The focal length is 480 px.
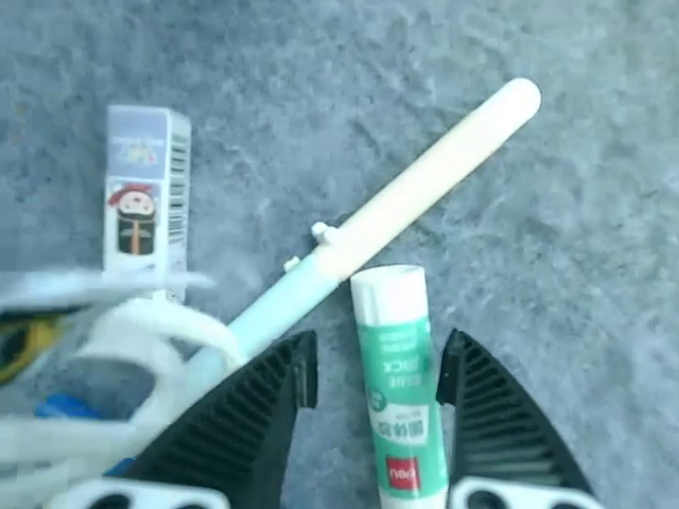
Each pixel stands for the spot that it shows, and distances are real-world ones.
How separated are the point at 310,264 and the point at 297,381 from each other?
1.20 inches

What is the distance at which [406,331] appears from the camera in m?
0.121

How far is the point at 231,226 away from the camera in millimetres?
135

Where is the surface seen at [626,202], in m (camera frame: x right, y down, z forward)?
(0.077, -0.015, 0.134)

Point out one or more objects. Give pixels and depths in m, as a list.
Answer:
- green glue stick (398,366): 0.121 m
- eraser (145,196): 0.119 m

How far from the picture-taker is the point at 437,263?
0.136 m

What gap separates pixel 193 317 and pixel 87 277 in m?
0.034

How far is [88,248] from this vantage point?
0.446ft

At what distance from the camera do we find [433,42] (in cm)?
13.0

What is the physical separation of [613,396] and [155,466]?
0.125 m

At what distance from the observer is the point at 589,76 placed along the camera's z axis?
5.14 inches

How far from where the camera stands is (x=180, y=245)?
5.08 inches

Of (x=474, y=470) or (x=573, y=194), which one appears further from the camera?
(x=573, y=194)

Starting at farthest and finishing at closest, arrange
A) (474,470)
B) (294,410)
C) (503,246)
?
(503,246) → (294,410) → (474,470)

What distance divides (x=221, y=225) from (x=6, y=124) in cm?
6.5

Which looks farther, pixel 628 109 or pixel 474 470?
pixel 628 109

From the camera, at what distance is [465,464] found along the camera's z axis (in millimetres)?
82

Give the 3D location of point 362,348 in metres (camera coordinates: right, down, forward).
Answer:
(0.003, 0.025, 0.128)
